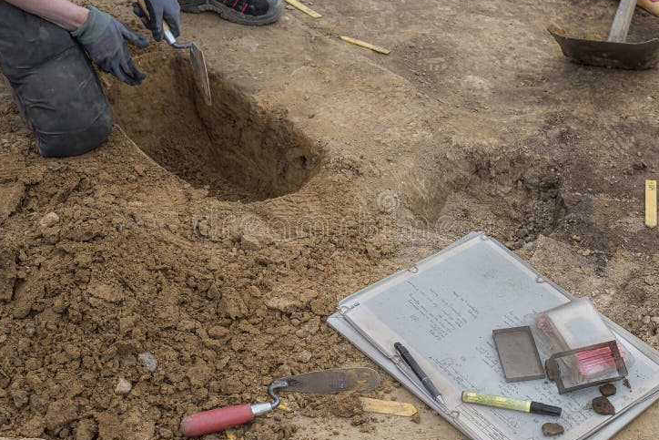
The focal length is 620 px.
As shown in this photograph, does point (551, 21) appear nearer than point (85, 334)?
No

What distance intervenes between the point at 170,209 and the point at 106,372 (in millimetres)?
877

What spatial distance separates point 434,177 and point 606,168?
921 millimetres

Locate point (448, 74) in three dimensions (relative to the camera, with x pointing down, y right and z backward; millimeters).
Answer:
(-930, 758, -3965)

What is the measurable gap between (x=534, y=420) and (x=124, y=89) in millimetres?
2880

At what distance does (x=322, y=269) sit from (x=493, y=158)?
1.23 metres

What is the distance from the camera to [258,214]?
287cm

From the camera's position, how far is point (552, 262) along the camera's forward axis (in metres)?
2.77

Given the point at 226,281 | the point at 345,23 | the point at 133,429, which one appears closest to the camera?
the point at 133,429

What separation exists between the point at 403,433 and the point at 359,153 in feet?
4.97

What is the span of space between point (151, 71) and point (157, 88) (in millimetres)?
107

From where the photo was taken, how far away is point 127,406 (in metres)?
2.13

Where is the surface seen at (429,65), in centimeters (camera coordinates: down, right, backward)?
(-101, 65, -406)

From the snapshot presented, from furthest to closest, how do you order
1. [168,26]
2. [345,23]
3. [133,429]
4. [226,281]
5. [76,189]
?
1. [345,23]
2. [168,26]
3. [76,189]
4. [226,281]
5. [133,429]

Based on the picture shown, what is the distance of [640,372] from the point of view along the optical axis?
2.24 meters

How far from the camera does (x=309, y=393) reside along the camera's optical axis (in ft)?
7.28

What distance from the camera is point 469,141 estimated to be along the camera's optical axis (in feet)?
10.9

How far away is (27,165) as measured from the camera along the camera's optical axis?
3.07 m

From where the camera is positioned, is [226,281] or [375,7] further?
[375,7]

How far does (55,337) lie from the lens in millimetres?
2245

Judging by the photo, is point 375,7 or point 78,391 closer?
point 78,391

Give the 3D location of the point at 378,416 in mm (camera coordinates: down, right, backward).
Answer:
(678, 168, -2152)

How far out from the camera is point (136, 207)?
9.28 ft
